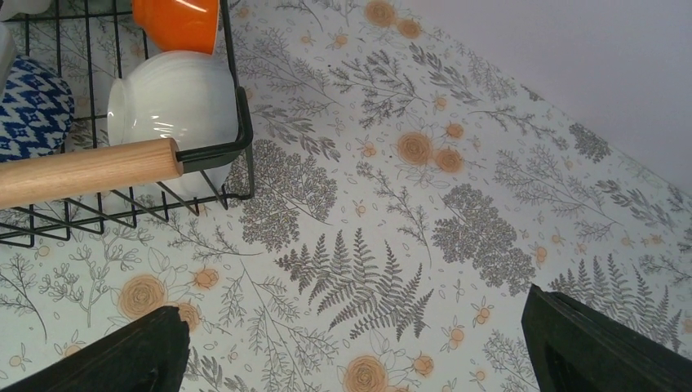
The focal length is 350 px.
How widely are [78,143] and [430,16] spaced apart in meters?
0.415

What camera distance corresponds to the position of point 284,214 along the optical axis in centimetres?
34.9

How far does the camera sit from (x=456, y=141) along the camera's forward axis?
39.9 centimetres

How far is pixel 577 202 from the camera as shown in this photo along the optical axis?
0.402m

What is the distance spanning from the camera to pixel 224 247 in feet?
1.092

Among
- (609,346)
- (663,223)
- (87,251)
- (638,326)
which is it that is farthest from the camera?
(663,223)

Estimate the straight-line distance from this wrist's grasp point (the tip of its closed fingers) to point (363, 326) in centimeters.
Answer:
25.3

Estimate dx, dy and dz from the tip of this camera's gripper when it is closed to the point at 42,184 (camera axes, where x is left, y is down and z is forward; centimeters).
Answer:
(12.2, -4.0, 4.1)

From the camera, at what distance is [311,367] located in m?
0.317

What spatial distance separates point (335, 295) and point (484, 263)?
0.160m

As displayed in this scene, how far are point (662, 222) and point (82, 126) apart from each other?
0.646 m

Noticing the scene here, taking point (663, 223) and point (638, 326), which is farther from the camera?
point (663, 223)

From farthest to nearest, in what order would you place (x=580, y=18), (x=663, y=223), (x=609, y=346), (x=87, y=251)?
1. (x=663, y=223)
2. (x=580, y=18)
3. (x=87, y=251)
4. (x=609, y=346)

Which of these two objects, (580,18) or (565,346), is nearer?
(565,346)

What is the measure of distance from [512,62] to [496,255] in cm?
23.3

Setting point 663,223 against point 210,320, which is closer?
point 210,320

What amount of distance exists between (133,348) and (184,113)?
7.80 inches

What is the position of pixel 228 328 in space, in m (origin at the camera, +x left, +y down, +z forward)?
(0.108, 0.117, 0.315)

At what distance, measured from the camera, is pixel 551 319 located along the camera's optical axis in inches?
3.35

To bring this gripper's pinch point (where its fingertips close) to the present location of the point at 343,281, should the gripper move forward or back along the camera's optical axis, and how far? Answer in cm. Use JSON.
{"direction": "forward", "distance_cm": 24.6}

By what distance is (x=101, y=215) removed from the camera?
29.5 centimetres

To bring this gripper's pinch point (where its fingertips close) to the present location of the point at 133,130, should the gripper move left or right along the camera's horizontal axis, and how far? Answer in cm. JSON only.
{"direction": "left", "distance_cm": 14.7}

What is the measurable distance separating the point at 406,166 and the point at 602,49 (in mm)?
227

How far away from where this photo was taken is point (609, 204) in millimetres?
408

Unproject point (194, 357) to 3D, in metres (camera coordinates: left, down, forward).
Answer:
(0.134, 0.139, 0.305)

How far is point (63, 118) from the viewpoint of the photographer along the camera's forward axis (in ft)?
1.005

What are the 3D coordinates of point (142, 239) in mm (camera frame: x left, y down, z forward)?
(191, 38, 324)
